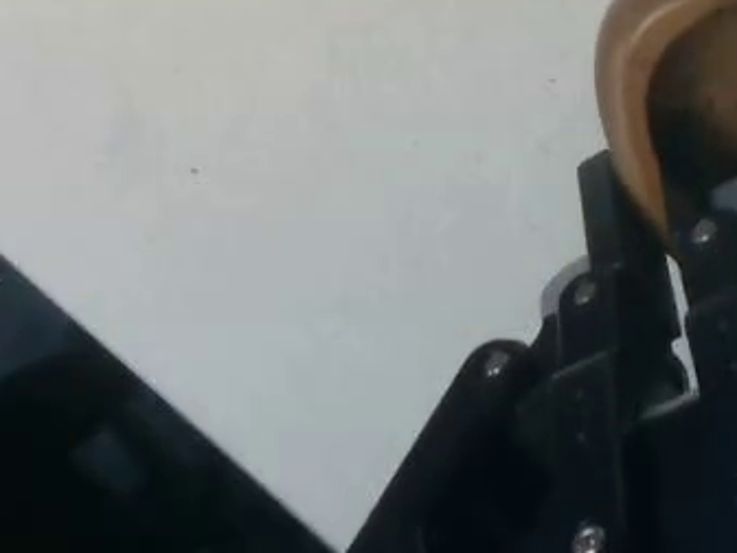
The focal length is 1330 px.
Please tell me the depth of the point at 31,134 as seen from the camera. In centimeters, please. Digits only. Answer: 68.2
Is the point at 290,40 at a shallower depth than the point at 187,389? Answer: yes
Which sits closer to the camera, the point at 314,437 or the point at 244,128, in this frame? Answer: point at 244,128
In this image, is the point at 380,411 over 52cm away from the camera? Answer: yes
Is the point at 244,336 less than 30cm out from the lens? Answer: no
Can you measure the point at 290,40 to the point at 187,389? In centimeters, please. Digits only. Answer: 26.2
